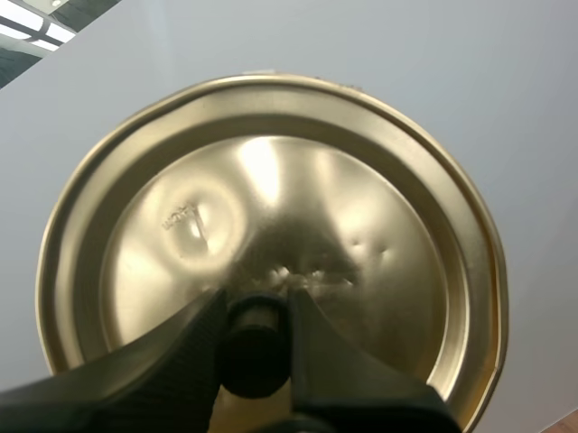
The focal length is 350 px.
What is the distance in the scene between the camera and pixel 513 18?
0.338m

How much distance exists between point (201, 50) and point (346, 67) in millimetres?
144

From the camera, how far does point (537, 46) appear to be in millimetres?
350

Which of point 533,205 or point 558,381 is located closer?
point 533,205

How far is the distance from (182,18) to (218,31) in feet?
0.122

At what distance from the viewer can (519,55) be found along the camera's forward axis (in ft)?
1.147

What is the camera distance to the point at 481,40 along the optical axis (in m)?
0.341

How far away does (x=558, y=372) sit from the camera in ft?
1.678

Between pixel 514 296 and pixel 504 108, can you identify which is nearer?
pixel 504 108

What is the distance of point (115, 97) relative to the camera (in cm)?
35.9

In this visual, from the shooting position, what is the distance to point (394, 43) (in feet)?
1.100

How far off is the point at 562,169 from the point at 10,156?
61.2cm

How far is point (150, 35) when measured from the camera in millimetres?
347

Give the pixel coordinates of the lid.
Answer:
(272,226)

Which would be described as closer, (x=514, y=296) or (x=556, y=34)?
(x=556, y=34)

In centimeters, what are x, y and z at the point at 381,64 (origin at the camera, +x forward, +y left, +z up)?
(33.9, -8.4, 14.7)

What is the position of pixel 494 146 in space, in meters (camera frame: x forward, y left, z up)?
(0.377, -0.215, 0.075)
